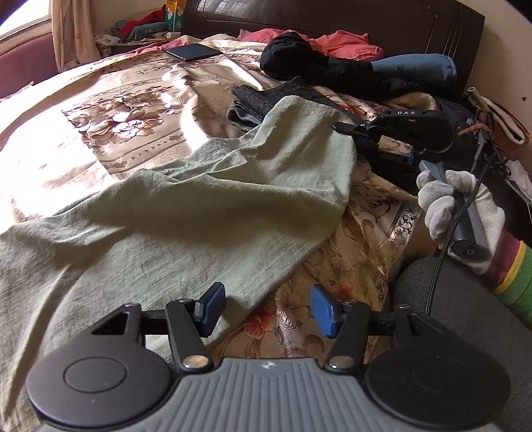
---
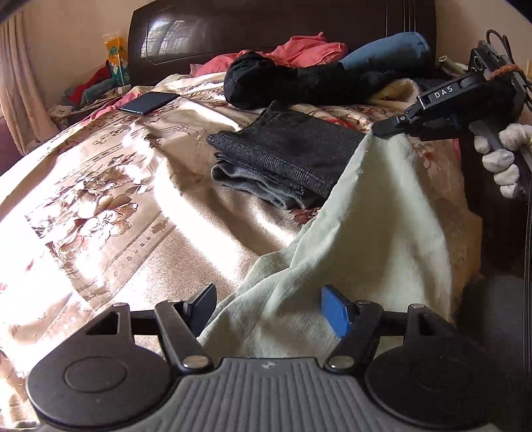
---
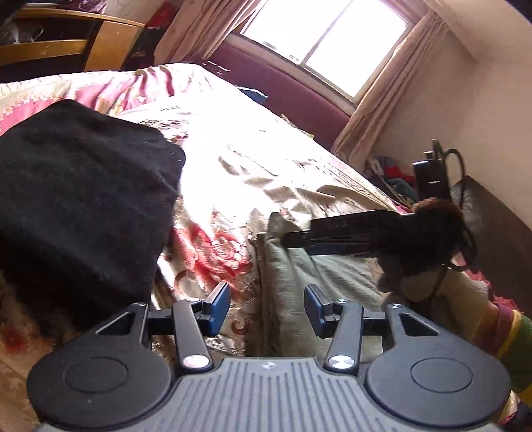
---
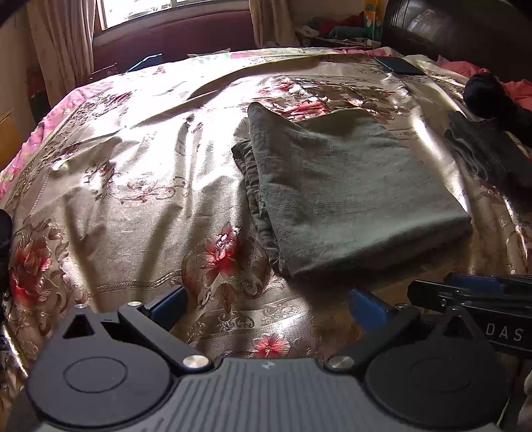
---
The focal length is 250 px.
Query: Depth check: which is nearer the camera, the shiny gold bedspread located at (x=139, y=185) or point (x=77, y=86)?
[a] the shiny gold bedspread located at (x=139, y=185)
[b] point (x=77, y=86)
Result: [a] the shiny gold bedspread located at (x=139, y=185)
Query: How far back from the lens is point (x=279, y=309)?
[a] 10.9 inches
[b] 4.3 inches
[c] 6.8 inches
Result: [c] 6.8 inches
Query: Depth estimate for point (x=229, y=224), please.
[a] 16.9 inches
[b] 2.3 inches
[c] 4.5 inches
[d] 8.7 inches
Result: [d] 8.7 inches
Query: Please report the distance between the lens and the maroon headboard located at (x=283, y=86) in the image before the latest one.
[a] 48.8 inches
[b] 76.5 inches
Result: [b] 76.5 inches
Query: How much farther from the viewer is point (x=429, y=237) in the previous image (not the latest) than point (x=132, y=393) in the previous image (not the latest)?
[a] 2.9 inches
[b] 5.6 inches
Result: [b] 5.6 inches
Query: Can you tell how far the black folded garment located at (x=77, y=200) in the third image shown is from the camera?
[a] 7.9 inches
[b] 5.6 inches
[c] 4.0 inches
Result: [b] 5.6 inches
